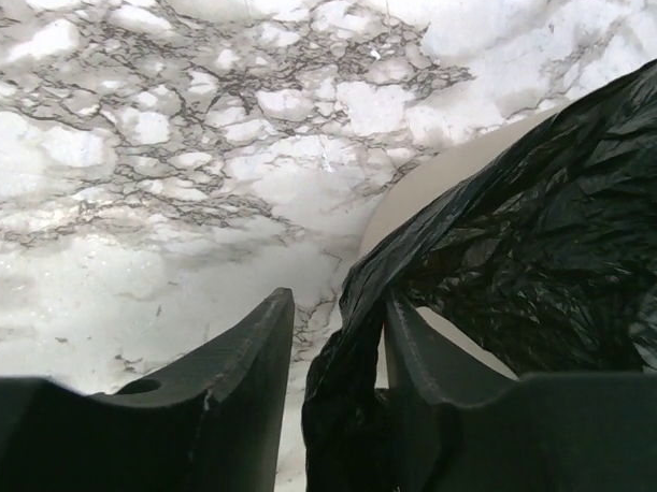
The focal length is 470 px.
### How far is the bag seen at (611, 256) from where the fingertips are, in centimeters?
About 7.9 cm from the bag seen at (611, 256).

